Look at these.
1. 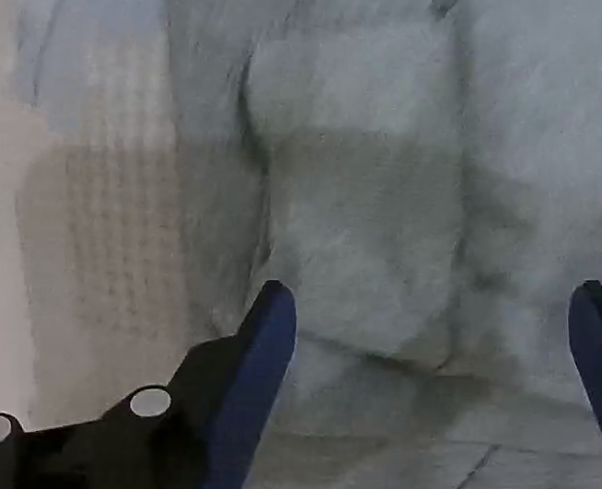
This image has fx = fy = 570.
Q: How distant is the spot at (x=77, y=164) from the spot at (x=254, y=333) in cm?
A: 13.4 centimetres
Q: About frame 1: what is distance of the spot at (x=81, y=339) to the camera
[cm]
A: 22.2 centimetres
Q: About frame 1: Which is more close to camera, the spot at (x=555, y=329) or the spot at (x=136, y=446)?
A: the spot at (x=136, y=446)
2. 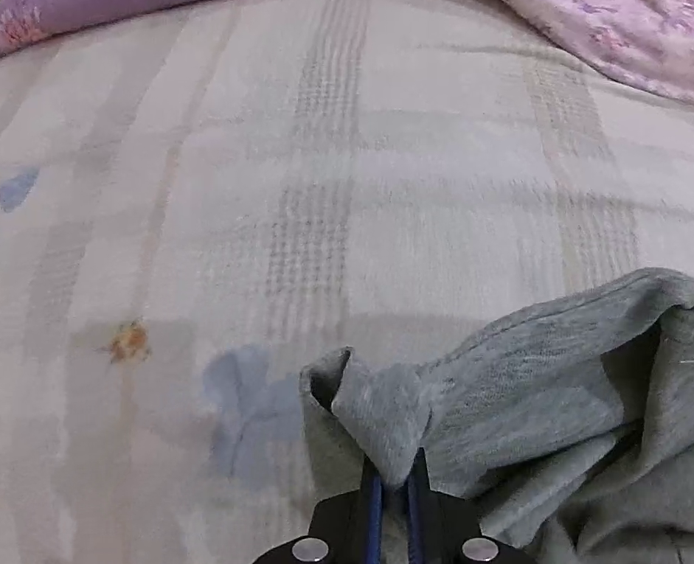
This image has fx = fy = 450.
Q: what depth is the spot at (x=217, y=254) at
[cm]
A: 32.9 centimetres
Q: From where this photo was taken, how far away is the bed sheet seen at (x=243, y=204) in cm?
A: 34.7 centimetres
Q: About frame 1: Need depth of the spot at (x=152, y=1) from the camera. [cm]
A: 18.0 centimetres
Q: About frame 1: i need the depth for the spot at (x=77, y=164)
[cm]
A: 20.2 centimetres
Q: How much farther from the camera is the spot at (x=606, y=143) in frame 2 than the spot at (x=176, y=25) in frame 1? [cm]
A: 16.9 centimetres
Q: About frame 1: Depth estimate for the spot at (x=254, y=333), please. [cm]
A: 10.0 centimetres
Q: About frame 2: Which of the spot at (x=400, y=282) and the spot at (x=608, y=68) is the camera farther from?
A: the spot at (x=608, y=68)
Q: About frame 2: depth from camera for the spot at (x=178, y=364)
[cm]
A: 29.6 centimetres
